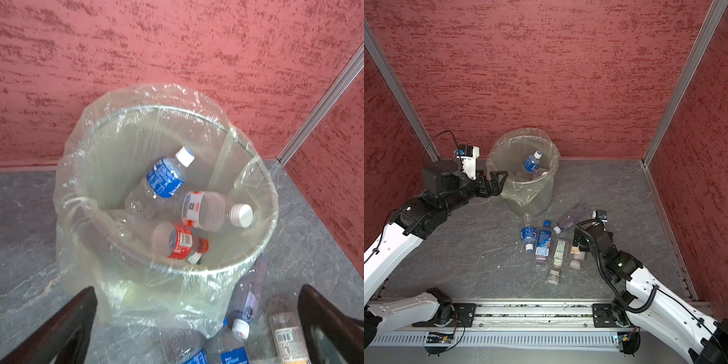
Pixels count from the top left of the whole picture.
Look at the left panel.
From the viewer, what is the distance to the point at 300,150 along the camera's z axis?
818 mm

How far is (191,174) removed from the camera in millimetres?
423

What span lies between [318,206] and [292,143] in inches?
10.18

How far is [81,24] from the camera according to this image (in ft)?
1.207

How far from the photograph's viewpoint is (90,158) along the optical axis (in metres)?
0.251

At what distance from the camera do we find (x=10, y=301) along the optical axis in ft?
1.221

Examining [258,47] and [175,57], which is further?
[258,47]

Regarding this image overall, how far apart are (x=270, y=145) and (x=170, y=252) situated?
2.133 feet

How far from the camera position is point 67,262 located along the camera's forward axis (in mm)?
220

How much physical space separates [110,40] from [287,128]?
2.158 feet

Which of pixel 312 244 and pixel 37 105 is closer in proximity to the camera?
pixel 37 105

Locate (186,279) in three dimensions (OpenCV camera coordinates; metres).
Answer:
(0.005, 0.083, 0.186)

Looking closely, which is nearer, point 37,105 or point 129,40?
point 129,40

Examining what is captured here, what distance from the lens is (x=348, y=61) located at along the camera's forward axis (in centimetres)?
60.4

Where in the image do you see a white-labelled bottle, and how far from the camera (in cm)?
(210, 206), 33.1 cm

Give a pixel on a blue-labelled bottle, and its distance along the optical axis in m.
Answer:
(164, 178), 0.385 m

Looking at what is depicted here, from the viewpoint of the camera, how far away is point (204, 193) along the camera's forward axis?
13.68 inches

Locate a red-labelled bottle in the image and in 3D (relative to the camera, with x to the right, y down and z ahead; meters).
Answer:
(179, 241), at (-0.004, 0.097, 0.359)

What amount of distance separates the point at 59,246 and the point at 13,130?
388 mm

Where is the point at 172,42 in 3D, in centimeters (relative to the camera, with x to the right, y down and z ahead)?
(-2.0, -26.9, 42.4)
